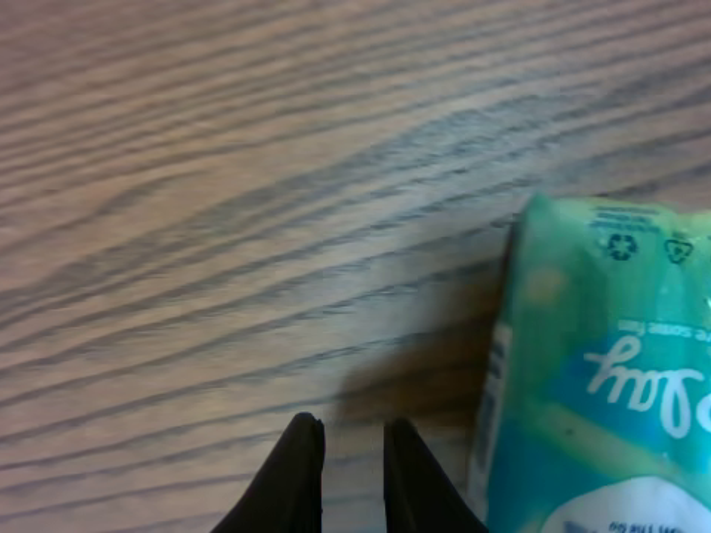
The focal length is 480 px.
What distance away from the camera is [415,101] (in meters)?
0.12

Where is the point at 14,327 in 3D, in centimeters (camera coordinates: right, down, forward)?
(-10.1, 1.8, 14.3)

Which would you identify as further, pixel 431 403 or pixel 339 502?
pixel 431 403

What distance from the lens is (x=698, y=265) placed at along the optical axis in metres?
0.07

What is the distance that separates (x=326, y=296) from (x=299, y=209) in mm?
23

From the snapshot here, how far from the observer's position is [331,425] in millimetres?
120

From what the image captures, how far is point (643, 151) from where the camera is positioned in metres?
0.11

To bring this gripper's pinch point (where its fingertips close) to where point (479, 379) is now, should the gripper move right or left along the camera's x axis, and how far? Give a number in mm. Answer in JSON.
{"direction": "right", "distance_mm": 27}

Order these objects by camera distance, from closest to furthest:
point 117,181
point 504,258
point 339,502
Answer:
1. point 339,502
2. point 504,258
3. point 117,181

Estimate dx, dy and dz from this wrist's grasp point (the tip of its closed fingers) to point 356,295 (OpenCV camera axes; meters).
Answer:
(-0.002, -0.027, 0.025)

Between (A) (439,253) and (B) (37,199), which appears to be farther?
(B) (37,199)

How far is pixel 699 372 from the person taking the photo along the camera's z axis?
0.07 m

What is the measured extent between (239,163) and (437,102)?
0.176 feet

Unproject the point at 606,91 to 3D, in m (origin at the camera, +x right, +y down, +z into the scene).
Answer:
(0.058, -0.040, 0.108)

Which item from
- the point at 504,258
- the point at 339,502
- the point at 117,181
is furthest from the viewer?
the point at 117,181

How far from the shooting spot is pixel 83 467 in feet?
0.45

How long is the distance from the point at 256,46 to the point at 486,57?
6.0 centimetres

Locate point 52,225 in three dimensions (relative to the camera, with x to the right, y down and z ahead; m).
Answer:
(-0.088, -0.012, 0.140)

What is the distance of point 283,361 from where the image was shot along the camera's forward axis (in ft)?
0.41

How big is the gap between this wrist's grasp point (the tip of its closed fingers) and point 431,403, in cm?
2.6

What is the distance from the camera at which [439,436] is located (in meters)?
0.12

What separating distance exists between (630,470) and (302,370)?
75 millimetres

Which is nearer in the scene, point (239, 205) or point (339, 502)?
point (339, 502)

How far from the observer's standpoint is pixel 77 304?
0.452 ft

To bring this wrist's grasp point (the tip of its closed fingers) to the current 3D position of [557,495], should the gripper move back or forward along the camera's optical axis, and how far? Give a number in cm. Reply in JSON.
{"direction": "back", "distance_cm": 2.1}

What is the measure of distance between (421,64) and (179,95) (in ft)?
0.22

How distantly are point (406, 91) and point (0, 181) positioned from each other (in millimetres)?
123
